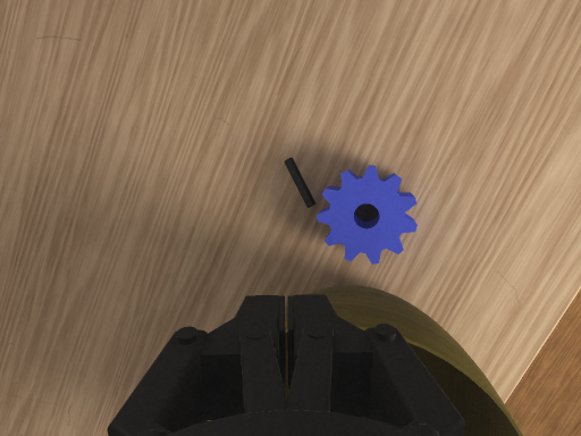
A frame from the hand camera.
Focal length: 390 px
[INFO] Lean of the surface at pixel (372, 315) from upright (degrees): 3°
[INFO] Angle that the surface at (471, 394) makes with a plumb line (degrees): 13°
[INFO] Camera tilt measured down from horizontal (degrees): 75°
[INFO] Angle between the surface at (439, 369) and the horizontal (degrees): 0°
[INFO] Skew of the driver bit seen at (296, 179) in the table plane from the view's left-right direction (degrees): 62°
